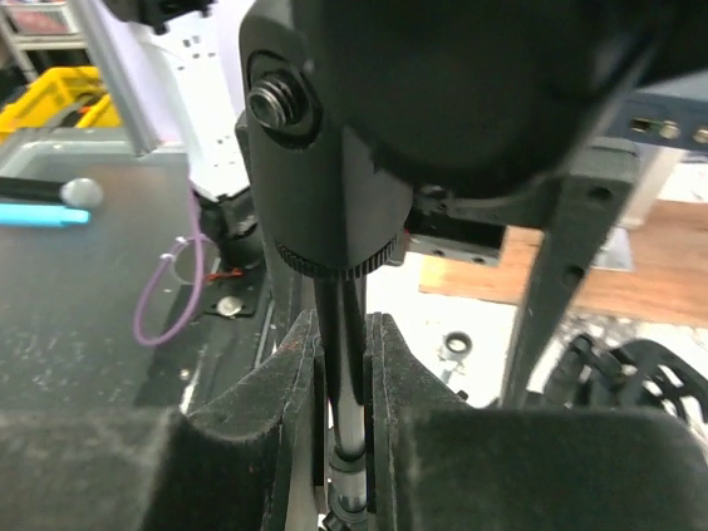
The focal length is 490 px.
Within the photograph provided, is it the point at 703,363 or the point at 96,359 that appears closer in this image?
the point at 703,363

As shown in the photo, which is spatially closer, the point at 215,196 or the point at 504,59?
the point at 504,59

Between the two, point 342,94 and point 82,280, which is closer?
point 342,94

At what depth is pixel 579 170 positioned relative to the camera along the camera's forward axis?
0.493 feet

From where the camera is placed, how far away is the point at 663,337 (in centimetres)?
56.6

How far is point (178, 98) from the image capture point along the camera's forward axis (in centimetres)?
47.5

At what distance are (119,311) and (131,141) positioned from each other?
36.2 centimetres

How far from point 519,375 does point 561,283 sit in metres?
0.040

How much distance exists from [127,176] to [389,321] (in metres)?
0.837

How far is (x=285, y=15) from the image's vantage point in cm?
6.2

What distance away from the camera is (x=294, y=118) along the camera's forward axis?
0.224ft

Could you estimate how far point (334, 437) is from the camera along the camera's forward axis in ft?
0.402

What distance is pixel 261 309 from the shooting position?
25.10 inches

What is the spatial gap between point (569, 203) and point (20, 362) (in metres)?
0.672

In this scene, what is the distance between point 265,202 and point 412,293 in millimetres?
560

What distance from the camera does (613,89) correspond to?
5.0cm

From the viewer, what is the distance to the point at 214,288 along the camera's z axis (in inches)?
26.07

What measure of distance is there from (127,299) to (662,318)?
0.676 meters

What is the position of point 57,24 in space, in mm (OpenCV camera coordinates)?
(-1273, -1034, 2119)

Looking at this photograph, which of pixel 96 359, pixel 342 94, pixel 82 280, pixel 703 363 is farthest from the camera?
pixel 82 280

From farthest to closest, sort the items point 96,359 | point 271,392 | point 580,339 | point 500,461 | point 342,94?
1. point 96,359
2. point 580,339
3. point 271,392
4. point 342,94
5. point 500,461

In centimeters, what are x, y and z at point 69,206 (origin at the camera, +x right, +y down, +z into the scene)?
(-44.0, -9.2, 77.2)

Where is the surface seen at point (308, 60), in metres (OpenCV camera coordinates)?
(-0.006, -0.026, 0.061)
